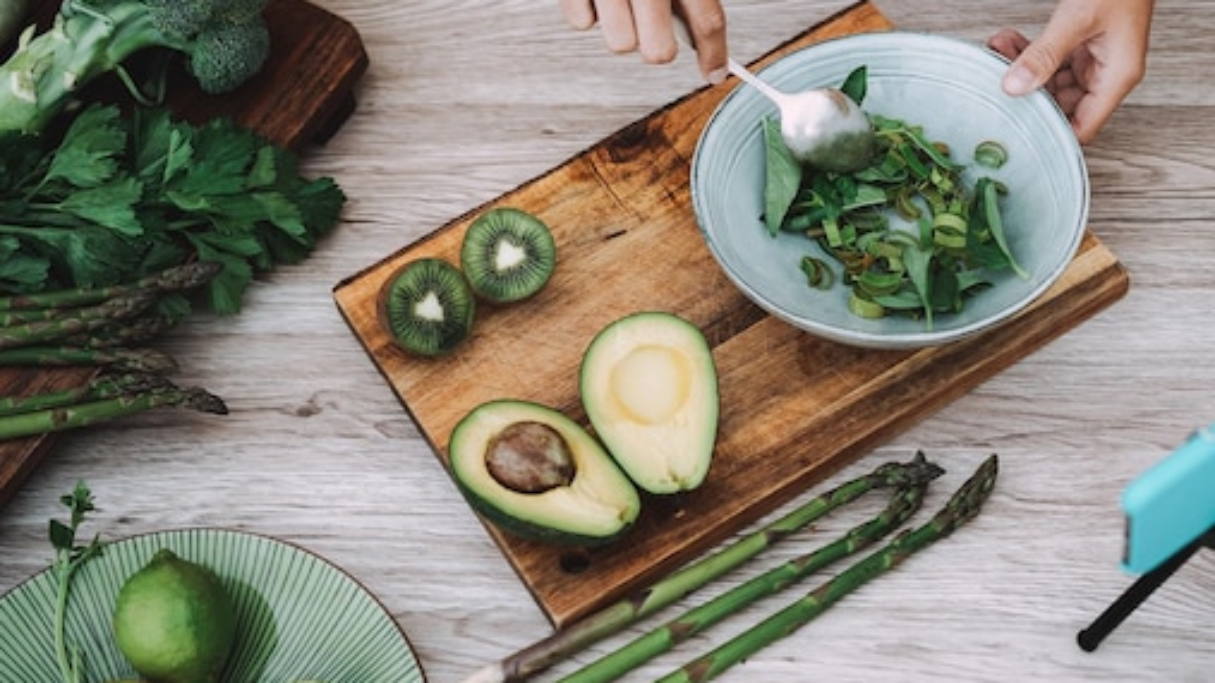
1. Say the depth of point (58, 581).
116.6 cm
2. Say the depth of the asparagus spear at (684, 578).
116.4 cm
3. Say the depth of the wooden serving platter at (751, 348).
123.0 cm
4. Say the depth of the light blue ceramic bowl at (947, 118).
128.6 cm
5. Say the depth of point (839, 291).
123.7 cm
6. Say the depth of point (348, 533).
120.4 cm
